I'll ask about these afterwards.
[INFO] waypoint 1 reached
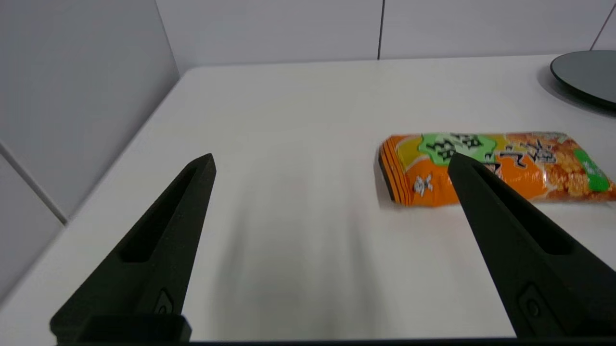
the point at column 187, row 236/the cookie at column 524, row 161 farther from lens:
The cookie at column 524, row 161.
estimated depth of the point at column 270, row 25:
56.7cm.
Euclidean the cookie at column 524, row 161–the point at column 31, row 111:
46.0cm.
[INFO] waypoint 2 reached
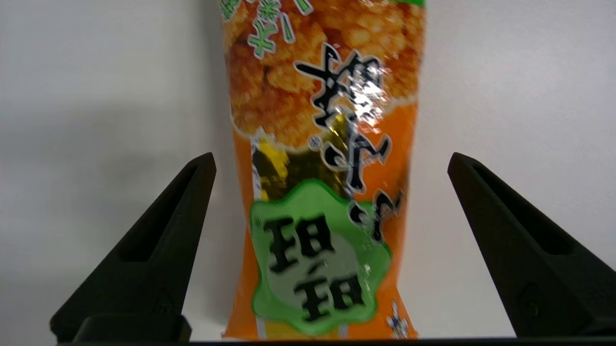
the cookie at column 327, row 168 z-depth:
12.5cm.
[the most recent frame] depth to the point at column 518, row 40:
15.4cm.
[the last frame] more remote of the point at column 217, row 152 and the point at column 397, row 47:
The point at column 217, row 152.
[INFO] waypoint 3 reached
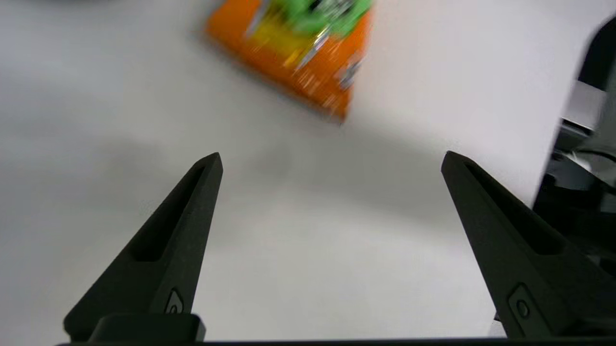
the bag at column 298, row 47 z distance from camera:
21.0cm.
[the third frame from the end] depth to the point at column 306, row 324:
22.5cm.
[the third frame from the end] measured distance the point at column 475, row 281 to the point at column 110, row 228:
33.5cm.
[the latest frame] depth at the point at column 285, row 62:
20.9cm.
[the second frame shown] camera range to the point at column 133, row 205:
18.2cm.
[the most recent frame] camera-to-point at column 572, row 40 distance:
25.5cm.
